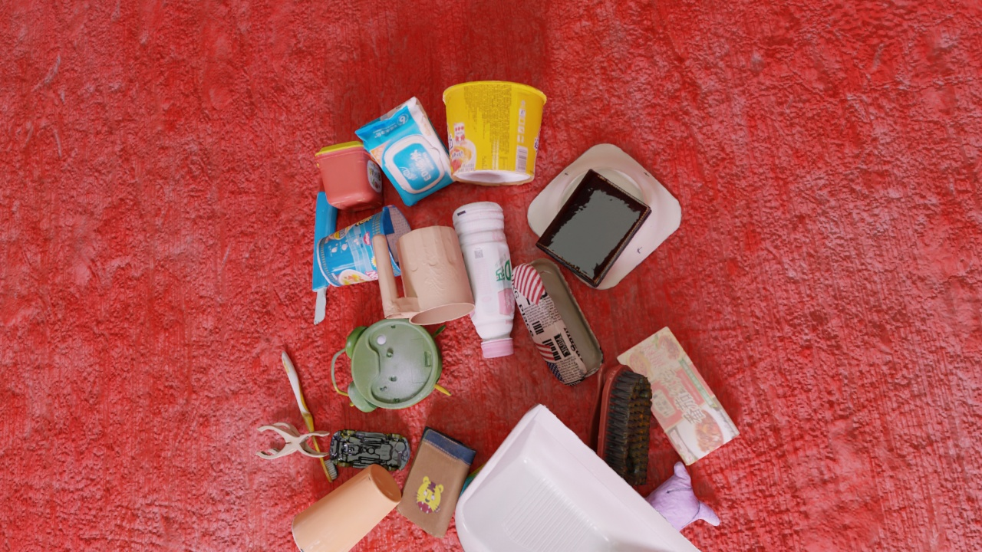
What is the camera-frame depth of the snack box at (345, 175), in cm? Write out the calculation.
Edge pixels: (349, 141), (348, 209)
True size across the line of sight ≈ 9.4 cm
Size in pixels = √((349 − 348)² + (209 − 141)²) = 68 px
Focal length ≈ 700 px
Distance = focal length × true size / size in pixels = 700 × 9.4 / 68 = 96.8 cm
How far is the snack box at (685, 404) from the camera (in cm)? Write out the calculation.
Edge pixels: (643, 340), (713, 451)
True size across the line of sight ≈ 15.9 cm
Size in pixels = √((713 − 643)² + (451 − 340)²) = 131 px
Distance = focal length × true size / size in pixels = 700 × 15.9 / 131 = 85.0 cm
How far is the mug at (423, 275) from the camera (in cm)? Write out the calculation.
Edge pixels: (418, 228), (433, 324)
True size across the line of sight ≈ 12.0 cm
Size in pixels = √((433 − 418)² + (324 − 228)²) = 97 px
Distance = focal length × true size / size in pixels = 700 × 12.0 / 97 = 86.6 cm
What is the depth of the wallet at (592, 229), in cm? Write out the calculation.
Edge pixels: (620, 189), (565, 267)
True size across the line of sight ≈ 12.0 cm
Size in pixels = √((620 − 565)² + (267 − 189)²) = 95 px
Distance = focal length × true size / size in pixels = 700 × 12.0 / 95 = 88.4 cm
